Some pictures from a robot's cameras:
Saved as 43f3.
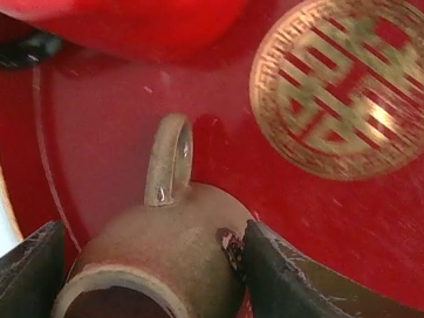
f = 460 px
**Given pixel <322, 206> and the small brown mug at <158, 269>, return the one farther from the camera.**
pixel <322, 206>

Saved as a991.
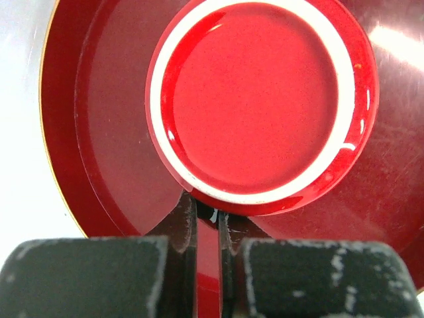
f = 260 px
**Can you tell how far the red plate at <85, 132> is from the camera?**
21.4 cm

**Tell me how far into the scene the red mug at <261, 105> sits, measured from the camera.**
9.2 cm

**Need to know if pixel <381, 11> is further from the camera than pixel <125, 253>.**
yep

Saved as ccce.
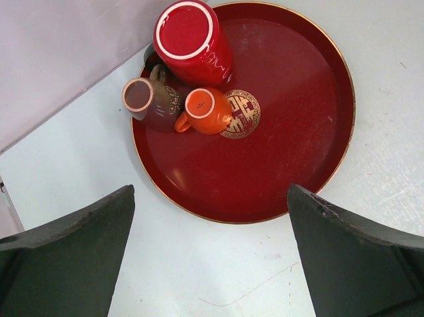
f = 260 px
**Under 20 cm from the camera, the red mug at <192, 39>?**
nope

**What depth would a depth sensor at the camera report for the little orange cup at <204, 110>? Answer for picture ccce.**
32.4 cm

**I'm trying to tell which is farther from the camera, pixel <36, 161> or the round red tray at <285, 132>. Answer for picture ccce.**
pixel <36, 161>

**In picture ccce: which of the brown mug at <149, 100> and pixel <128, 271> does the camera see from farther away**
pixel <128, 271>

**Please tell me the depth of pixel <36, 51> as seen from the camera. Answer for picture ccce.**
32.4 cm

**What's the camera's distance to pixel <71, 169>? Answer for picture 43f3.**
21.5 cm

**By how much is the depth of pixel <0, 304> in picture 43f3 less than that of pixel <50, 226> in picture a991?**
16.7 cm

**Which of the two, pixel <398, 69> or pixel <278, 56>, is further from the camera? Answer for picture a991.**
pixel <398, 69>

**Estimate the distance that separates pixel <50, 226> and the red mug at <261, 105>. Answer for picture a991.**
25.1 cm

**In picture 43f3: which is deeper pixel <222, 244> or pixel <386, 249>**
pixel <386, 249>

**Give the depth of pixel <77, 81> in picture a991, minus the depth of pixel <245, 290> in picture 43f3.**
6.6 cm

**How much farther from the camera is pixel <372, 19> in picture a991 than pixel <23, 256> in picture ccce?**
9.0 cm

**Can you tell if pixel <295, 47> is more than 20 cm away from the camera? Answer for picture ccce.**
yep

